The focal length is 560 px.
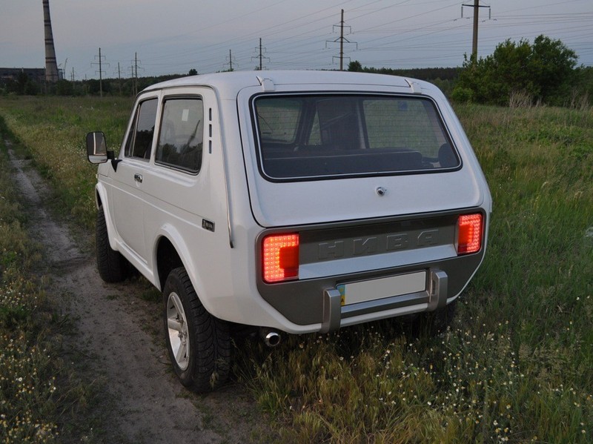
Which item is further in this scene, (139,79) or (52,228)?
(139,79)

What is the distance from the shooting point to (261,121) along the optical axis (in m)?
3.05

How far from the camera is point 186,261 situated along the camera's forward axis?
125 inches

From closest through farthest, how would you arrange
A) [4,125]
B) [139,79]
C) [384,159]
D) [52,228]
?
[384,159]
[52,228]
[4,125]
[139,79]

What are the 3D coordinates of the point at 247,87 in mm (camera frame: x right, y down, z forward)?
(-267, -730, 3055)

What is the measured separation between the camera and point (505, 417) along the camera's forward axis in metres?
2.96

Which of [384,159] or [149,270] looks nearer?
[384,159]

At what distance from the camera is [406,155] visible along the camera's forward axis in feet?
11.2

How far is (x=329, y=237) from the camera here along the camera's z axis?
292cm

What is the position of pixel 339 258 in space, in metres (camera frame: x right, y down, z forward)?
(0.22, 0.19, 2.97)

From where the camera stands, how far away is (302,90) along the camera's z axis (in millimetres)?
3215

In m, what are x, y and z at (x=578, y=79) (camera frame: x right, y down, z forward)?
(23.67, -11.94, 47.38)

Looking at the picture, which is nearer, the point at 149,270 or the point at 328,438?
the point at 328,438

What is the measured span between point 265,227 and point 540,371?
6.21ft

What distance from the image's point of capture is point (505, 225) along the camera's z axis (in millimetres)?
6129

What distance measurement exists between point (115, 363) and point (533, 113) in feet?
38.1

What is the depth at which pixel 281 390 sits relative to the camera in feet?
11.0

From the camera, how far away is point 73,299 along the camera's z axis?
518 centimetres

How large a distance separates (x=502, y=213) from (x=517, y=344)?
3.16 m

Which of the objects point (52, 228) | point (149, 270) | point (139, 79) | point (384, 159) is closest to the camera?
point (384, 159)

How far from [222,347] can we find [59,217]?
20.0 ft

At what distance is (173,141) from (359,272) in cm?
155

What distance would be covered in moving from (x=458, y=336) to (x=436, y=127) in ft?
4.70
